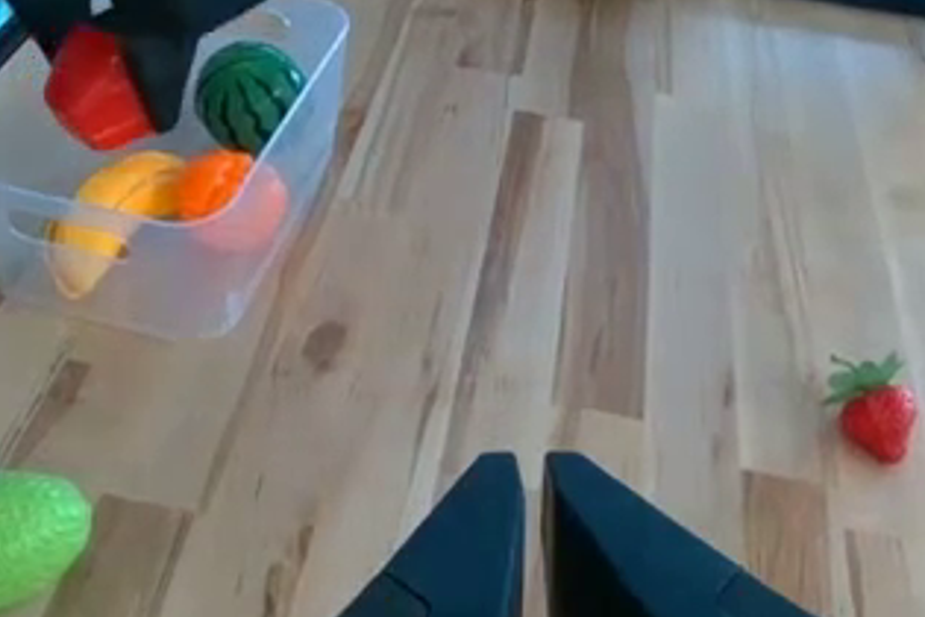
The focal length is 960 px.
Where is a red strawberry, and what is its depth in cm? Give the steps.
Location: (879, 412)
Edges: (867, 362), (877, 455)
Size in pixels = √((877 - 867)² + (455 - 362)²) = 94 px
Actual size ≈ 4.3 cm
Distance from the camera = focal length × actual size / size in pixels = 960 × 4.3 / 94 = 43.9 cm
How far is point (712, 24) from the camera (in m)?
0.697
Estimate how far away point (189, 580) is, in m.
0.365
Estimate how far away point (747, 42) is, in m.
0.685
